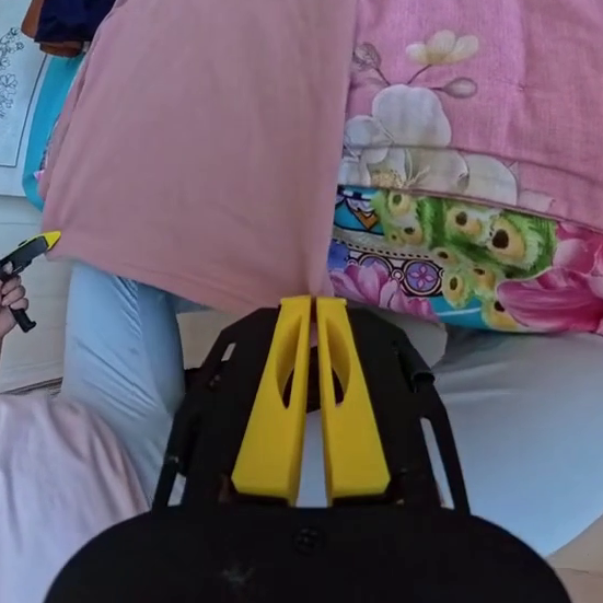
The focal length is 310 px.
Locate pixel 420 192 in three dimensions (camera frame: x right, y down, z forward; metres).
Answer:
(0.065, -0.059, 0.153)

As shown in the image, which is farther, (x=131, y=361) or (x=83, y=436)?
(x=131, y=361)

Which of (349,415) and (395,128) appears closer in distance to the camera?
(349,415)

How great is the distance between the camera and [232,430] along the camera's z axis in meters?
0.069

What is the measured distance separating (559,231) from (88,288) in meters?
0.506

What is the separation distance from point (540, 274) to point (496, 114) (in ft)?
0.284

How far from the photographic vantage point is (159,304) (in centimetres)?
42.2

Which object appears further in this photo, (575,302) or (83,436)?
(83,436)

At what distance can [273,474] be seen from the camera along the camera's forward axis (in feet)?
0.197

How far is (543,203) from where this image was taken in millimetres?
117

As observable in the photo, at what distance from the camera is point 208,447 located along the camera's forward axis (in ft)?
0.214

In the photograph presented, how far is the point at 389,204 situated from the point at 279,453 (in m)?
0.150

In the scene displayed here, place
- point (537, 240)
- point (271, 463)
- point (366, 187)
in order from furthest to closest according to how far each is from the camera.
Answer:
1. point (366, 187)
2. point (537, 240)
3. point (271, 463)

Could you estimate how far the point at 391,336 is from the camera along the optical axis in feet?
0.311

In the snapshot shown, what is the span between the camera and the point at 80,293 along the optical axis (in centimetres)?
37.5

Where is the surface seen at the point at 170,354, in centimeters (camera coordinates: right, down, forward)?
(-18.1, 7.2, 39.7)

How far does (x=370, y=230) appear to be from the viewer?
191 millimetres

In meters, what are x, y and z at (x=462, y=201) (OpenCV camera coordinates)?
(0.084, -0.052, 0.143)

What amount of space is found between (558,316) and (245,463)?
0.600 feet

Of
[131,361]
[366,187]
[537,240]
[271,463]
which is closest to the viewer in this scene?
[271,463]

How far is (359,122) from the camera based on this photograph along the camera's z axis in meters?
0.156

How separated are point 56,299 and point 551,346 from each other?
1.636 m

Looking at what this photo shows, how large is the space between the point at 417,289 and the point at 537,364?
0.306ft
